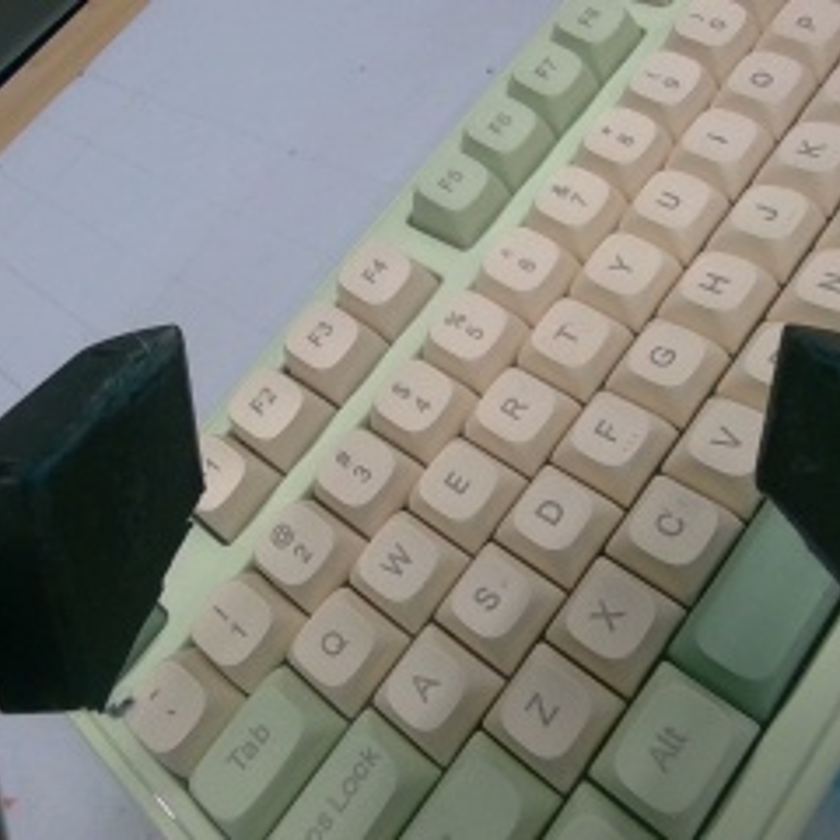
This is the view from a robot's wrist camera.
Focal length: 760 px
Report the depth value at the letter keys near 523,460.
14.8 cm
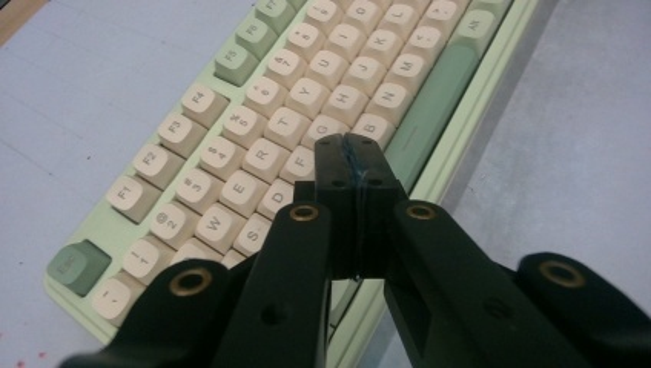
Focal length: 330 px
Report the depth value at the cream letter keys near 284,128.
15.7 cm
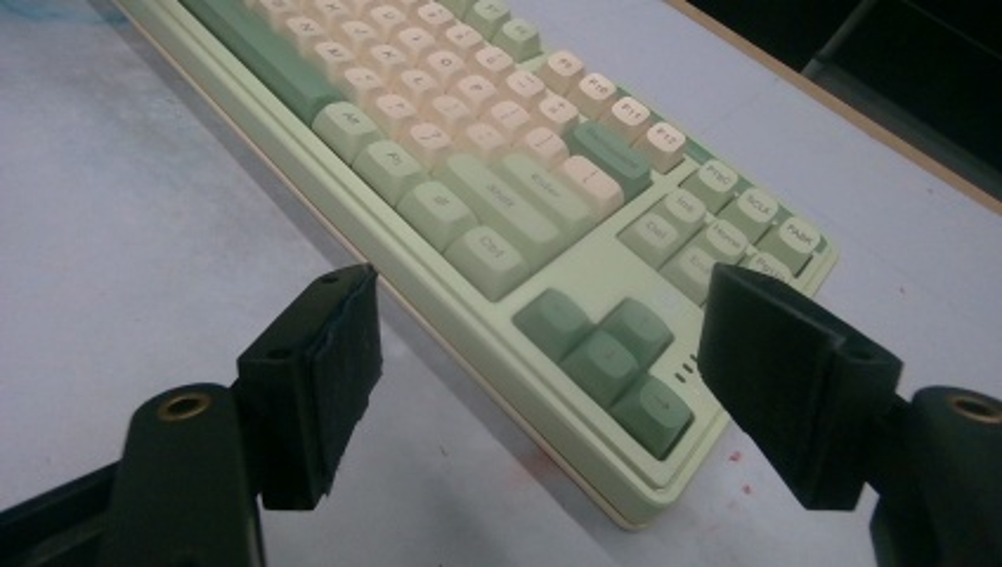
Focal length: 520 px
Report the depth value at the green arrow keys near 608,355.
14.6 cm
